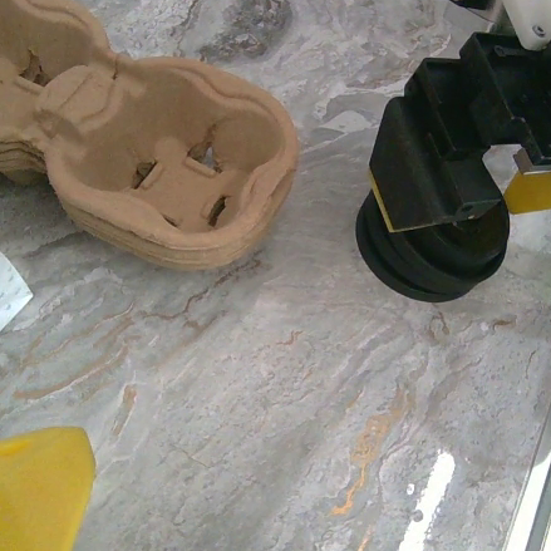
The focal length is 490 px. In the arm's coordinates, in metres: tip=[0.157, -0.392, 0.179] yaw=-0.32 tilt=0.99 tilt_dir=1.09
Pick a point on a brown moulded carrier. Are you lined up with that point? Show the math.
Brown moulded carrier: at (161, 170)
Going straight down, the gripper lands at: (258, 513)
Gap right in the image ≈ -0.069 m
Gap up in the image ≈ 0.170 m
Image right, in the arm's axes = (cos(yaw), sin(yaw)) = (cos(-0.32), sin(-0.32)) = (0.949, -0.315)
Image up, in the arm's axes = (-sin(yaw), cos(yaw)) = (0.315, 0.949)
Move = gap right × image right + gap up × image up = -0.069 × (0.949, -0.315) + 0.170 × (0.315, 0.949) = (-0.012, 0.183) m
Goal = tip + move = (0.157, -0.392) + (-0.012, 0.183) = (0.145, -0.209) m
Length of the move = √((-0.012)² + 0.183²) = 0.183 m
Lined up (within 0.02 m)? 0.183 ≥ 0.02, so no
